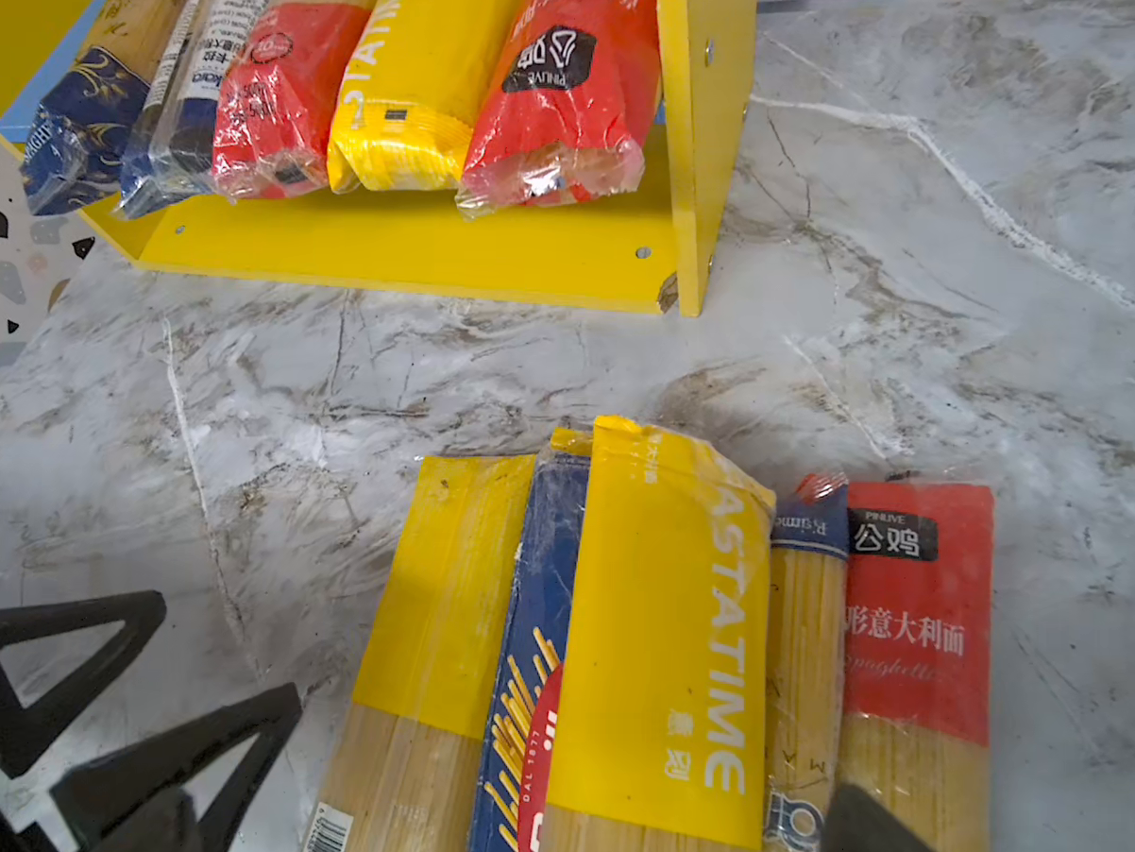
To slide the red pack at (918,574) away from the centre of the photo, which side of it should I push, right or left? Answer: left
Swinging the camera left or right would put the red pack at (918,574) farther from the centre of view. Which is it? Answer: left
